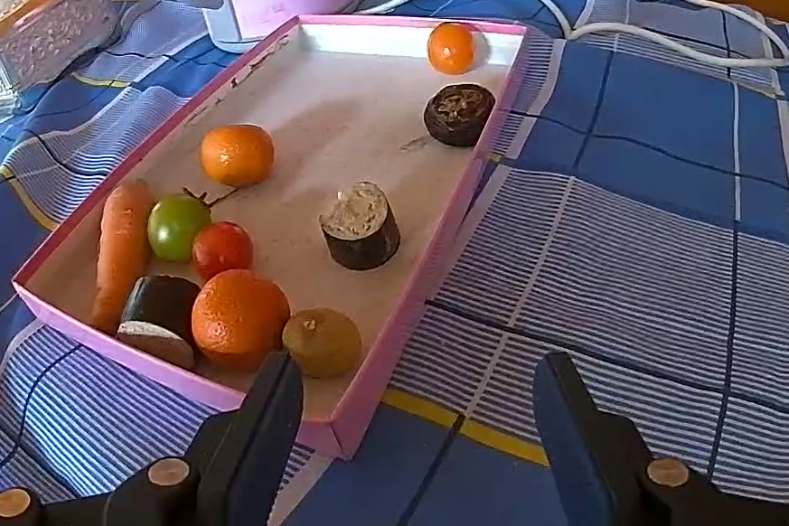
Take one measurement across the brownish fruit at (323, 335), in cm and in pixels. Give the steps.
Actual span ~ 2.7 cm
Edge pixels: (323, 307), (323, 380)
Span in pixels = 380 - 307 = 73 px
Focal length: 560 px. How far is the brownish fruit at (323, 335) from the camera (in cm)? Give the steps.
Depth = focal length * actual span / span in pixels = 560 * 2.7 / 73 = 20.7 cm
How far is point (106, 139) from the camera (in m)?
0.37
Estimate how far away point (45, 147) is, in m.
0.36
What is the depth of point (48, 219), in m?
0.31
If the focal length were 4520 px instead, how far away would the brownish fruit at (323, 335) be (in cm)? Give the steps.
Depth = focal length * actual span / span in pixels = 4520 * 2.7 / 73 = 167.2 cm
